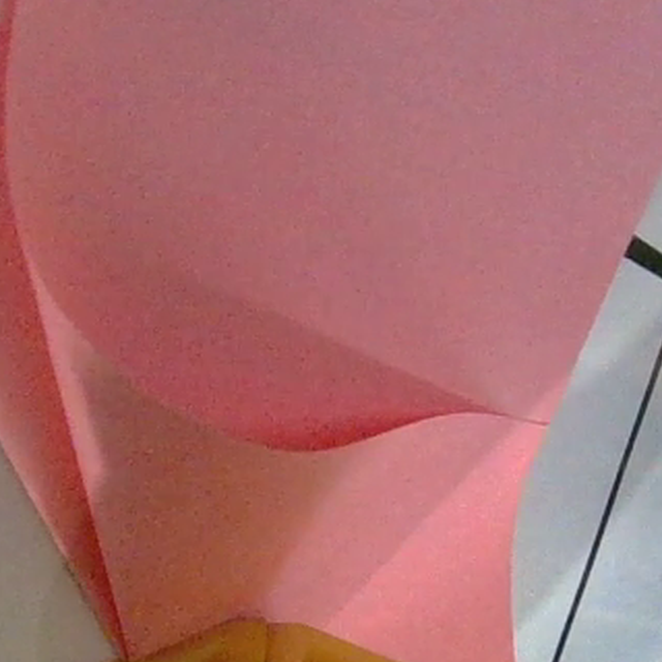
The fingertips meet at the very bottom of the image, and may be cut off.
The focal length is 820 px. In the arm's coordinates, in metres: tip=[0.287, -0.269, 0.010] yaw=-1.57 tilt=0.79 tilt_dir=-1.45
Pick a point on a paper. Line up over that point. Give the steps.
Paper: at (377, 174)
Spot straight below the gripper: (256, 657)
Offset right in the picture ≈ 0.016 m
Offset up in the picture ≈ 0.053 m
Picture right, in the arm's axes = (cos(yaw), sin(yaw)) = (cos(-1.57), sin(-1.57)) = (0.001, -1.000)
Picture up, in the arm's axes = (-sin(yaw), cos(yaw)) = (1.000, 0.001)
Move = offset right × picture right + offset up × picture up = 0.016 × (0.001, -1.000) + 0.053 × (1.000, 0.001) = (0.053, -0.016) m
Target = tip + move = (0.287, -0.269) + (0.053, -0.016) = (0.340, -0.285) m
Distance to move = √(0.053² + (-0.016)²) = 0.055 m
Lined up before moving (within 0.02 m)? 0.055 ≥ 0.02, so no
